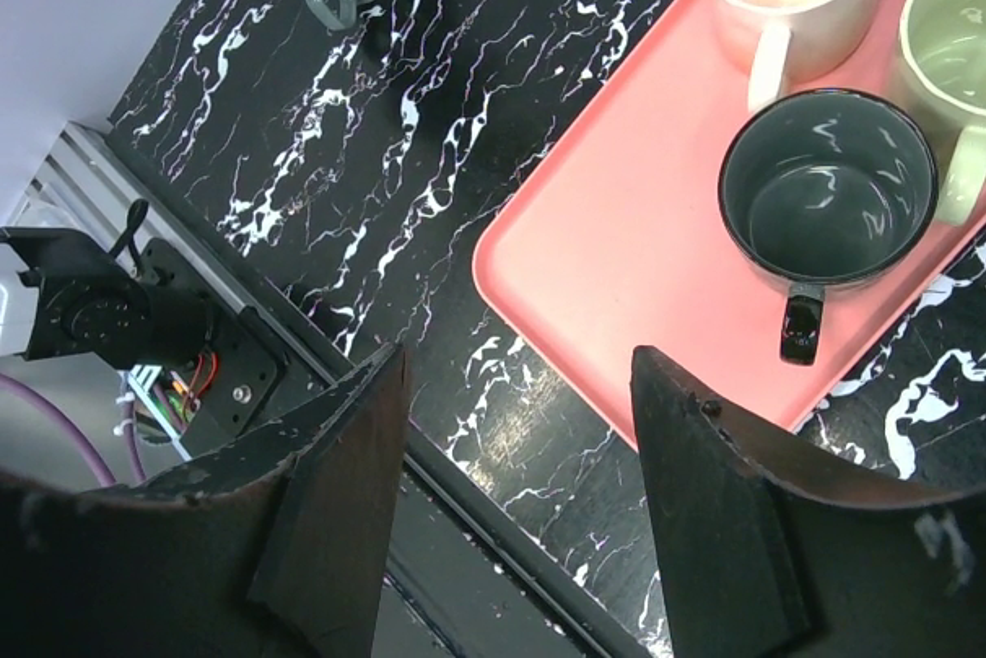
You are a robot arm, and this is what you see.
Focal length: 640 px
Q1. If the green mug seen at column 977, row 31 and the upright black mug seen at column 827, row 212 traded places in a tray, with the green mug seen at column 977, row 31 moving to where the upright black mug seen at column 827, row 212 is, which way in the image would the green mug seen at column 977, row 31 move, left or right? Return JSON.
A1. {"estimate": "left"}

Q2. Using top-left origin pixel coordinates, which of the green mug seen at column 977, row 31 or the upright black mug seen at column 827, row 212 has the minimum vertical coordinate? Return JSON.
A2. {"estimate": "the green mug"}

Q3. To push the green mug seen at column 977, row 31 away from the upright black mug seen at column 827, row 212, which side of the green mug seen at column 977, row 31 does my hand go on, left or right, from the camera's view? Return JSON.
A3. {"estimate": "left"}

